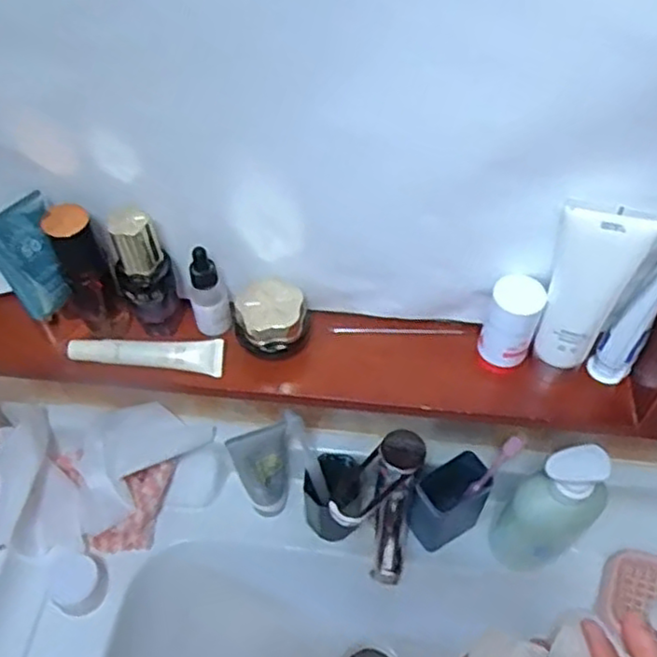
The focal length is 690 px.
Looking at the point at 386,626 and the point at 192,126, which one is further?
the point at 386,626

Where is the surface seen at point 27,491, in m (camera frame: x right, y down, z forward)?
(-0.313, 0.169, 0.708)

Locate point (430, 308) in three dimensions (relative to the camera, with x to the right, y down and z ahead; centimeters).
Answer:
(7.9, -1.5, 54.1)

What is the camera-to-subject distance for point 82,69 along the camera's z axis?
0.425m

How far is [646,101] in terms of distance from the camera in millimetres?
378

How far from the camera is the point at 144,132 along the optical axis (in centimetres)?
46.7

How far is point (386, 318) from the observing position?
1.836ft

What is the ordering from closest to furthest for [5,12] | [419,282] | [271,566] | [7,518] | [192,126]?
1. [5,12]
2. [192,126]
3. [419,282]
4. [7,518]
5. [271,566]

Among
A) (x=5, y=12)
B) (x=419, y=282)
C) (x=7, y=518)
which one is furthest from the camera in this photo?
(x=7, y=518)

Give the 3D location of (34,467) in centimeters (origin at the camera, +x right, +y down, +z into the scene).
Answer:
(-30.9, 14.5, 71.5)

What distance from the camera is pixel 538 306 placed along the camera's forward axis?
485mm

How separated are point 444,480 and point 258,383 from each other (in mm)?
256

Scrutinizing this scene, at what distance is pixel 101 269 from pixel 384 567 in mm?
359

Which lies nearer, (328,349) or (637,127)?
(637,127)

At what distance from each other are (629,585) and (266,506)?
38.4cm

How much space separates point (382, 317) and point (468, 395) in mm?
92

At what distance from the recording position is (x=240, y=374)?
53.4cm

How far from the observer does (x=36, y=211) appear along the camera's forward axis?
0.481 m

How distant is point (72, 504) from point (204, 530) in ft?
0.477

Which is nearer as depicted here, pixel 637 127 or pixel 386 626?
pixel 637 127

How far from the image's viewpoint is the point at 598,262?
1.455 feet

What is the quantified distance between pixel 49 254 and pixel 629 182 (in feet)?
1.275

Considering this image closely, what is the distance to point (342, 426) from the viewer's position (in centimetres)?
71.9
